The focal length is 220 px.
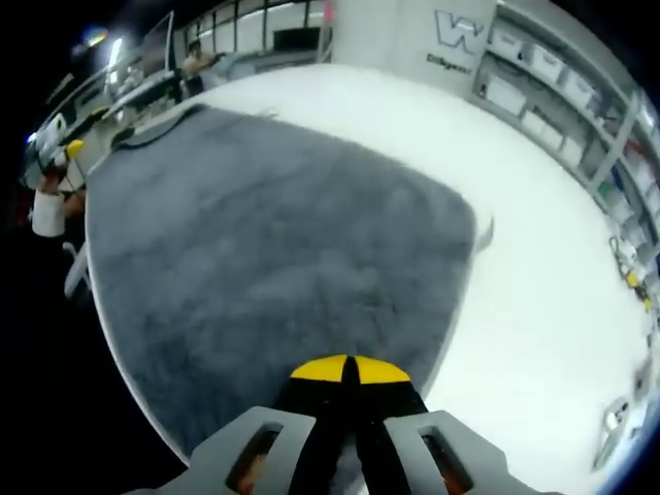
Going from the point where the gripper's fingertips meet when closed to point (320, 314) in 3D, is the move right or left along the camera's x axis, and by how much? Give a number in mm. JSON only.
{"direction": "left", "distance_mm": 25}

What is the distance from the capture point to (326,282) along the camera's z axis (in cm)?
14.0

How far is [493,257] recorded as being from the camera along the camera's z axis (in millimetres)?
173

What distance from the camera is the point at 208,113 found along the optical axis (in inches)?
12.20

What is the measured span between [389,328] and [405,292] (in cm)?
2.8

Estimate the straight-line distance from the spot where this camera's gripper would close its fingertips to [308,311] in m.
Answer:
0.039

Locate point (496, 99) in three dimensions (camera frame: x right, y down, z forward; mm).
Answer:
(1449, -1488, 1271)

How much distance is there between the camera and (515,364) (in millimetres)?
118

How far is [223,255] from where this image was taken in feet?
0.471

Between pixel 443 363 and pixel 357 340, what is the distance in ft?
0.197

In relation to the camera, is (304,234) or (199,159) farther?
(199,159)

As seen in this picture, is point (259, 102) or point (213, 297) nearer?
point (213, 297)

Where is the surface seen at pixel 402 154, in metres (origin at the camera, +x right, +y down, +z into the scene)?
(0.075, -0.130, 0.250)

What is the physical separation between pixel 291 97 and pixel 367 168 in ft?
1.049

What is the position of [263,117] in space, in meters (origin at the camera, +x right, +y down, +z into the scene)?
(-0.131, -0.230, 0.290)

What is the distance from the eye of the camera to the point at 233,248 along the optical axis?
148 mm

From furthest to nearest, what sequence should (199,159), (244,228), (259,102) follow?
(259,102) → (199,159) → (244,228)

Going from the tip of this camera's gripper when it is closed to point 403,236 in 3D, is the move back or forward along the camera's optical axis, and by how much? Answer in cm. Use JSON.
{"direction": "forward", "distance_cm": 4.0}

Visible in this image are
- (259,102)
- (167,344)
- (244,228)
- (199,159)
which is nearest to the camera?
(167,344)

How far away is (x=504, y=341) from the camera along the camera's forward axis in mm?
128

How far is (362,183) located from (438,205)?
77mm

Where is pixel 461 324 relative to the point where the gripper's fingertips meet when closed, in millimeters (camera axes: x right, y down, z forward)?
(73, -8, 7)

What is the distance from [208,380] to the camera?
96 mm

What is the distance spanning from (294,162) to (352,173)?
63 mm

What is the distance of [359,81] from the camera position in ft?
1.690

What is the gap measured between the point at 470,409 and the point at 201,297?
197 mm
